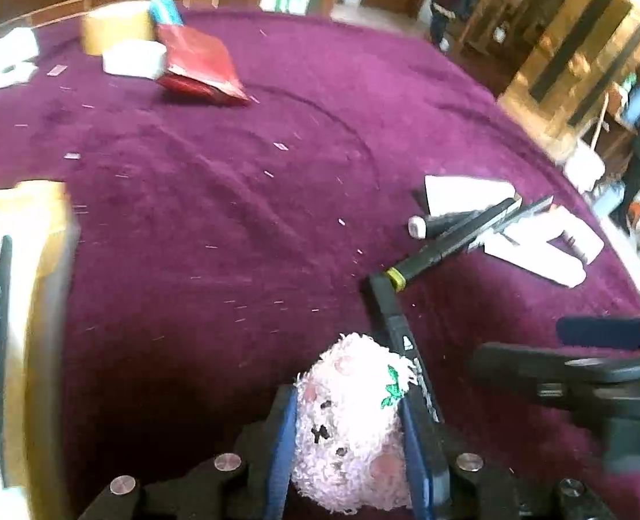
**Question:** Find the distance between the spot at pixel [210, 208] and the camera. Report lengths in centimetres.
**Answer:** 21.1

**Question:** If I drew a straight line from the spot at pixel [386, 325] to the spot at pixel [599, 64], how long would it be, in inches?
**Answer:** 87.8

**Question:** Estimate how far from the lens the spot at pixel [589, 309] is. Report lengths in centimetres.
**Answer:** 25.2

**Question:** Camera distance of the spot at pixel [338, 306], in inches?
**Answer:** 7.5

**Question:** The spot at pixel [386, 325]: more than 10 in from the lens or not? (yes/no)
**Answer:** No.

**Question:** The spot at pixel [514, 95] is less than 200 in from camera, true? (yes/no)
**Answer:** Yes.

